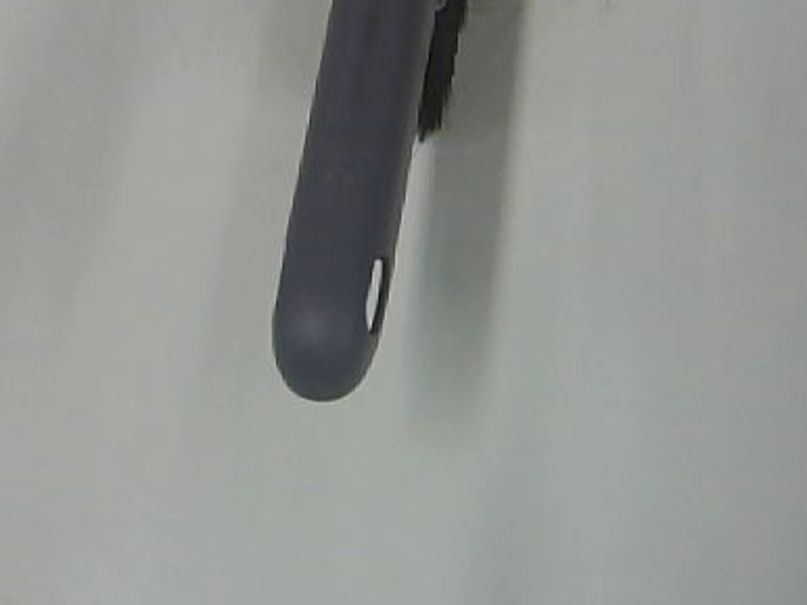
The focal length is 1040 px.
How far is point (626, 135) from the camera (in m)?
0.417
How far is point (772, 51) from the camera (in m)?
0.425
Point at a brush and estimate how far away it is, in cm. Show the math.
Position in the image: (394, 24)
Edge pixels: (300, 168), (405, 189)
Span in the image = √((405 − 300)² + (189 − 168)²) = 107 px
Physical span ≈ 2.8 cm
Depth = focal length × physical span / span in the image = 1040 × 2.8 / 107 = 27.2 cm
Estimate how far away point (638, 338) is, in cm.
40.1
